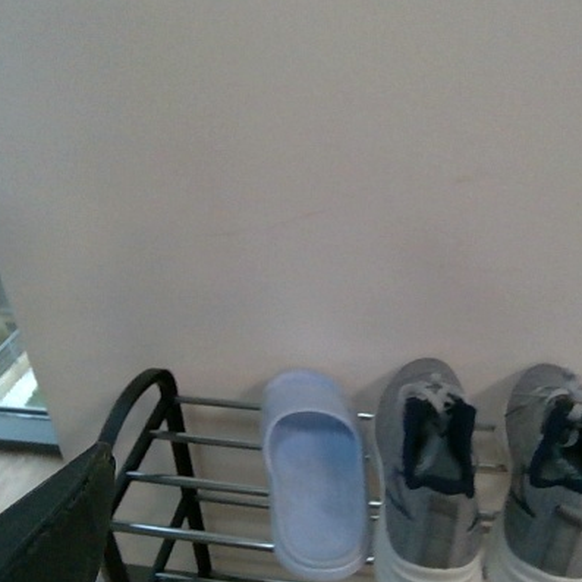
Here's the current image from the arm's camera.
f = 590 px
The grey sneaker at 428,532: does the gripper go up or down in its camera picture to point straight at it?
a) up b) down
b
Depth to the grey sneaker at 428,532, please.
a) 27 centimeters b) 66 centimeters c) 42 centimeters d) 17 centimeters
c
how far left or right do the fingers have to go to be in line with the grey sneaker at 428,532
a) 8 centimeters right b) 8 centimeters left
a
